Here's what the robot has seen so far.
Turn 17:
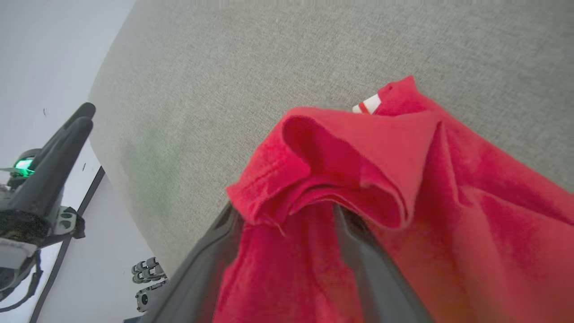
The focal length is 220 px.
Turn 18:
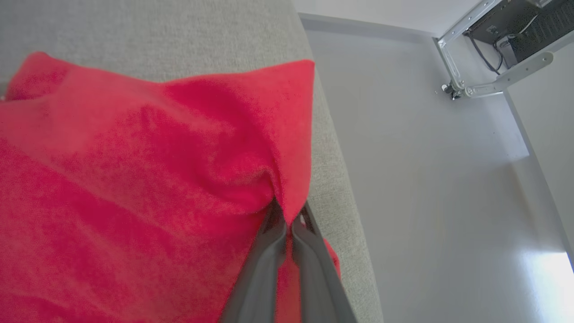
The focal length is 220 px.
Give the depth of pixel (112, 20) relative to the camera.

Close to 18.4cm.

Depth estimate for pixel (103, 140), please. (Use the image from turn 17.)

Depth: 31.4cm.

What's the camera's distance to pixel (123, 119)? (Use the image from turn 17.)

Somewhere near 29.4cm.

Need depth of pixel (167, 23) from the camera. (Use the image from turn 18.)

20.2cm from the camera.

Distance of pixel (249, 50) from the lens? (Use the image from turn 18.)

Around 22.0cm.

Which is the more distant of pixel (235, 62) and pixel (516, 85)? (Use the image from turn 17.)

It's pixel (235, 62).

